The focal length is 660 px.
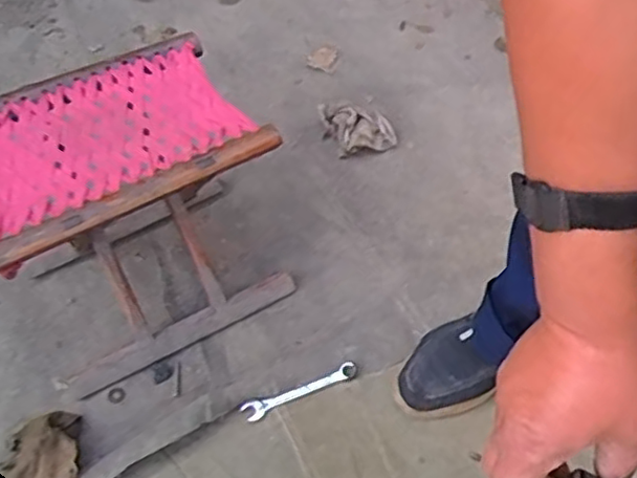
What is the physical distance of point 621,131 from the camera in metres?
0.299

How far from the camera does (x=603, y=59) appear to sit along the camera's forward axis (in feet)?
0.922

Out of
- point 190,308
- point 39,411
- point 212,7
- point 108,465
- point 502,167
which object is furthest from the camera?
point 212,7

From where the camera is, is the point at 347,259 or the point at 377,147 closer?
the point at 347,259

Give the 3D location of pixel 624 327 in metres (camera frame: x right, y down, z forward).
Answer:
(0.166, 0.048, 0.357)

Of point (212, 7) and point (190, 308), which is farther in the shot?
point (212, 7)

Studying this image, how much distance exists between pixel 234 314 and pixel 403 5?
2.584 feet

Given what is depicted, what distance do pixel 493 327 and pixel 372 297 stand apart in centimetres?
18.9

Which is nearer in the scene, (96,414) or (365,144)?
(96,414)

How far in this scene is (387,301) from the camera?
3.023 ft

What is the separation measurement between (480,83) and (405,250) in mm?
406

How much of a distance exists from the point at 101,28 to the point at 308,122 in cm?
53.6

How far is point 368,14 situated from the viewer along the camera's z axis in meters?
1.341

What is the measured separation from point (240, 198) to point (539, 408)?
2.327ft

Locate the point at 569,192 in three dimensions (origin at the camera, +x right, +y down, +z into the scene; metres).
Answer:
(0.125, -0.023, 0.327)

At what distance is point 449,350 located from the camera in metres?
0.814

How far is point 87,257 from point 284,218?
0.988 feet

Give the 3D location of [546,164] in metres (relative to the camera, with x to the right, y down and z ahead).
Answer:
(0.113, -0.037, 0.327)

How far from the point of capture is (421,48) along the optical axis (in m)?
1.282

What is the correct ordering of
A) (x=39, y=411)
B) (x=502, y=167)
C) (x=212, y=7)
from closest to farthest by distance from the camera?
1. (x=39, y=411)
2. (x=502, y=167)
3. (x=212, y=7)

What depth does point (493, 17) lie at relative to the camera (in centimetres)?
131.1

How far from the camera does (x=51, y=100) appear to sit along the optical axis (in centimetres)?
77.4

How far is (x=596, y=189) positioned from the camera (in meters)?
0.317
